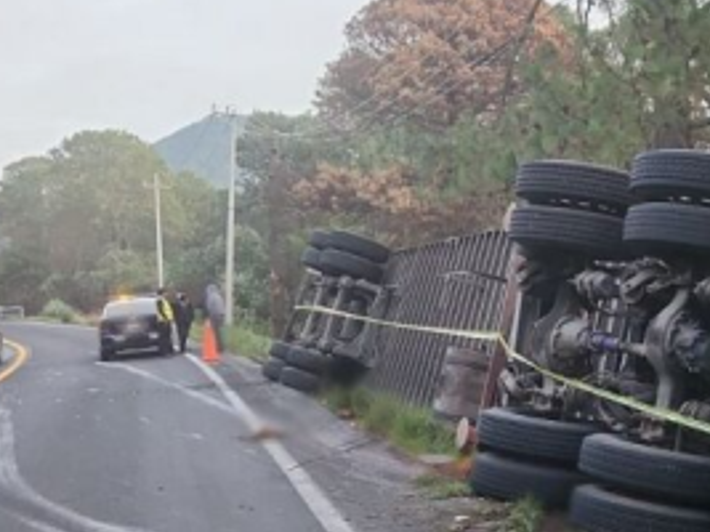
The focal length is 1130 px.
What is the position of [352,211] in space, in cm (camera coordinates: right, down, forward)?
(-3, -150, 3211)

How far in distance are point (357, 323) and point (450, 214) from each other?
1230 centimetres

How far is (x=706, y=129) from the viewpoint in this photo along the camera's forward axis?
1163cm

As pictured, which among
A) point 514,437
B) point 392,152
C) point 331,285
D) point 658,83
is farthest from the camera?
point 392,152

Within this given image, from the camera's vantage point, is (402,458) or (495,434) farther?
(402,458)

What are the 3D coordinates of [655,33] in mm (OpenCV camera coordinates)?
(2854, -2225, 10657)

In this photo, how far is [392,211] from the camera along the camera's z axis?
2920 centimetres

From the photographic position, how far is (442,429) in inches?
403

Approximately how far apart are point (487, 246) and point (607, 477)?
6.00 meters

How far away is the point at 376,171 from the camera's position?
29897 millimetres

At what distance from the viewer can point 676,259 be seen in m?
6.50

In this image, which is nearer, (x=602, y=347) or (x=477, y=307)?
(x=602, y=347)

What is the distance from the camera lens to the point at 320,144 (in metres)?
39.6

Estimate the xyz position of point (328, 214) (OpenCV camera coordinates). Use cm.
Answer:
(-74, -154, 3471)

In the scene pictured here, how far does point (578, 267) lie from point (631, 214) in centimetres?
180

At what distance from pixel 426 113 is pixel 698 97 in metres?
17.1

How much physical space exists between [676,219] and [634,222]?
31 cm

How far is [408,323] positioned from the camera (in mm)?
13929

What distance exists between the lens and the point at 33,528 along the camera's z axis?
7.23 metres

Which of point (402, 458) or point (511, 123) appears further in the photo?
point (511, 123)

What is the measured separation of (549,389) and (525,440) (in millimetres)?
1145

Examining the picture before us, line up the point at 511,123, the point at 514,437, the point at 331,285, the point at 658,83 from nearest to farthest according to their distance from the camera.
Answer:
1. the point at 514,437
2. the point at 658,83
3. the point at 511,123
4. the point at 331,285

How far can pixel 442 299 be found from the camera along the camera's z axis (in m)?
12.8
